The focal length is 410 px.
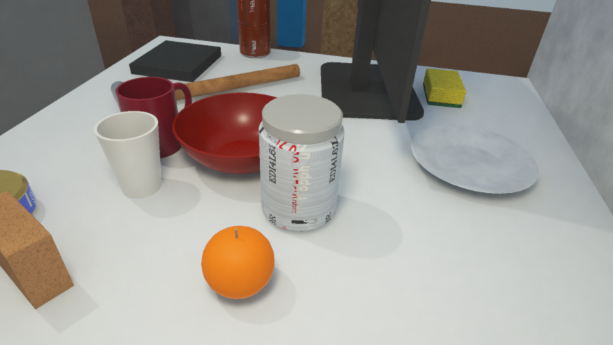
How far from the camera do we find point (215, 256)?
34.2 cm

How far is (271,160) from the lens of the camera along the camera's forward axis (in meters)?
0.397

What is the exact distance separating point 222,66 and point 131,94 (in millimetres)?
298

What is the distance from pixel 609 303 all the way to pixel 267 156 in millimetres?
356

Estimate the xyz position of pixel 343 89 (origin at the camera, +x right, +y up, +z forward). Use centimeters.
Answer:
(6.5, 14.8, 72.5)

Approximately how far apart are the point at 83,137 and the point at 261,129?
32.4 centimetres

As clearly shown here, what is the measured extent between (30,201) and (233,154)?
0.777ft

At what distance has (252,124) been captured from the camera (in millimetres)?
597

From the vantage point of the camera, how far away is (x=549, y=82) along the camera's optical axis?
73.1cm

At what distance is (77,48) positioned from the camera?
1970 millimetres

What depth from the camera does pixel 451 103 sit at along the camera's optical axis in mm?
706

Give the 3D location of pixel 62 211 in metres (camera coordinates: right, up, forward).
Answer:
(-0.273, -0.044, 0.454)

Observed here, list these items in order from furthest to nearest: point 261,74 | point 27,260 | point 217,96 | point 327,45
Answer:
point 327,45
point 261,74
point 217,96
point 27,260

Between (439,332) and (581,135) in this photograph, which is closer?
(439,332)

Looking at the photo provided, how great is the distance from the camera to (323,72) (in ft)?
2.564

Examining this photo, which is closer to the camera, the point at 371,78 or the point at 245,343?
the point at 245,343

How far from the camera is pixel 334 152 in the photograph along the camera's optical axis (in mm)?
395

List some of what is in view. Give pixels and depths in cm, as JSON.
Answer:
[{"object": "box", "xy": [30, 254], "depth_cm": 32.8}, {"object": "cup", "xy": [133, 152], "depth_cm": 43.4}, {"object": "sponge", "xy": [443, 88], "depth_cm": 69.2}]
